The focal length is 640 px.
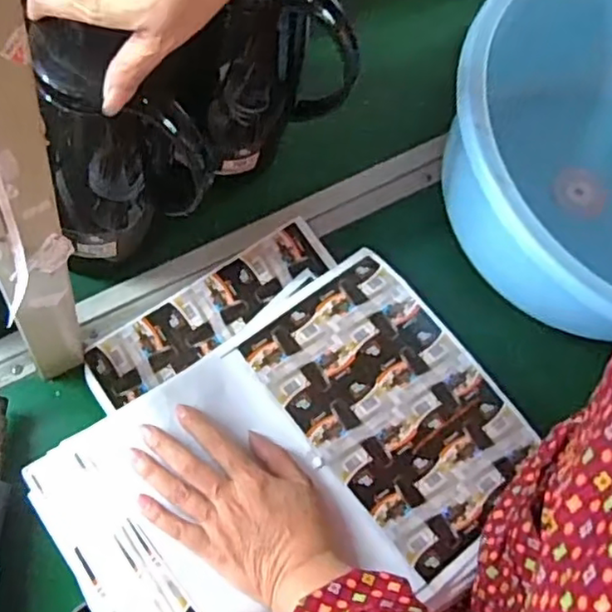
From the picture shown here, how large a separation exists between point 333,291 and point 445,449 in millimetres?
165

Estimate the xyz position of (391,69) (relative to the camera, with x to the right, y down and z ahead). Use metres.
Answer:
(0.086, -0.272, 0.825)

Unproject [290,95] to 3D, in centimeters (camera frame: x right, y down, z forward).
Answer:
(-2.3, -18.9, 61.6)

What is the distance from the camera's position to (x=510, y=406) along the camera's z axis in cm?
60.8

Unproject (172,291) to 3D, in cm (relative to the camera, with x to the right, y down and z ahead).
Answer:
(-12.6, -1.2, 57.8)

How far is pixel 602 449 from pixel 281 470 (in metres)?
0.241

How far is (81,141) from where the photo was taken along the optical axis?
1.639 ft

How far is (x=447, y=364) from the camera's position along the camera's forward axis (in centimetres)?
59.9

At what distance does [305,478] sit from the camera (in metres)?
0.499

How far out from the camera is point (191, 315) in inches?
22.68

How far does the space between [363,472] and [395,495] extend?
31 millimetres

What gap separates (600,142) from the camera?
0.817m

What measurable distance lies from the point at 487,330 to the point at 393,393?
0.139 meters

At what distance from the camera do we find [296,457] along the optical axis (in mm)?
532

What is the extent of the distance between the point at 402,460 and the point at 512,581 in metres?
0.126

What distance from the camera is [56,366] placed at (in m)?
0.518

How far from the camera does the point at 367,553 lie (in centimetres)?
51.4

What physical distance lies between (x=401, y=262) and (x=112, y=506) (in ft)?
1.208
